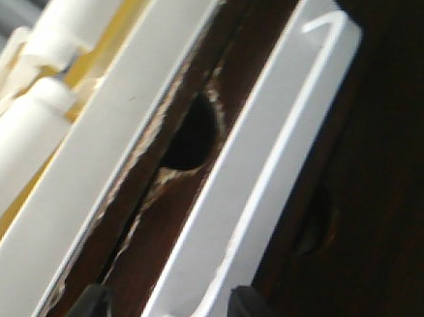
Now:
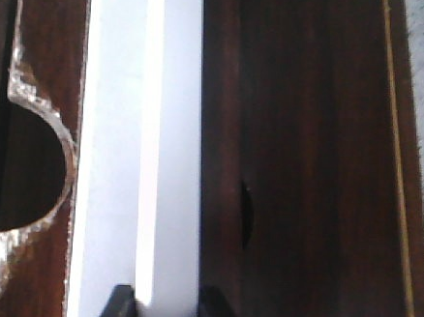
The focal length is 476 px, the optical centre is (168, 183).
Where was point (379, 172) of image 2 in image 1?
out of view
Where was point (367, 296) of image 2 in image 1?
out of view
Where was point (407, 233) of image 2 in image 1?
out of view
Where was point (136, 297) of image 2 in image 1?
moved
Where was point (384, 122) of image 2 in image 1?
out of view
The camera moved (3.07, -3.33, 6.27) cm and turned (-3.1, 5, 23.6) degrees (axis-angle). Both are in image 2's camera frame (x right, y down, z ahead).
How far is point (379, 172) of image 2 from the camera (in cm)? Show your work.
In image 1: out of view, so can't triangulate
Depth by eye ≈ 22.2 cm
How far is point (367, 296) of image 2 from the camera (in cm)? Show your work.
In image 1: out of view, so can't triangulate
Depth by eye ≈ 20.4 cm
